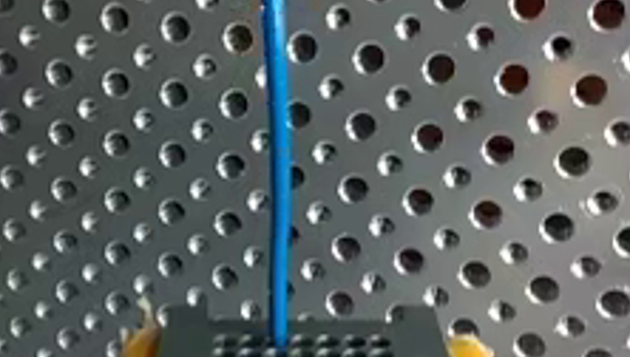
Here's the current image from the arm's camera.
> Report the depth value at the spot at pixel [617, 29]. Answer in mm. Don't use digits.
Two hundred twenty-eight millimetres
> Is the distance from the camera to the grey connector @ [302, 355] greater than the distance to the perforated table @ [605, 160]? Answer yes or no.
No
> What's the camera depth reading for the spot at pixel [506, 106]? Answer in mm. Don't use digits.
Two hundred forty-two millimetres
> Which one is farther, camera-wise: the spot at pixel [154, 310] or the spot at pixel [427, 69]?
The spot at pixel [154, 310]
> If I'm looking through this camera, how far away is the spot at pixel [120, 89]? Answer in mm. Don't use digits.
Two hundred seventy-seven millimetres
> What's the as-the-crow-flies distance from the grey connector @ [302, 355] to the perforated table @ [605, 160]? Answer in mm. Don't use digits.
One hundred fifty millimetres
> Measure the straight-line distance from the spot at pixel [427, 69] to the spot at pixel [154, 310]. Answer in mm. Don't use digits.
One hundred twenty-nine millimetres
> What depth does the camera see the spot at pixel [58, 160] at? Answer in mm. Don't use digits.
Two hundred eighty-nine millimetres
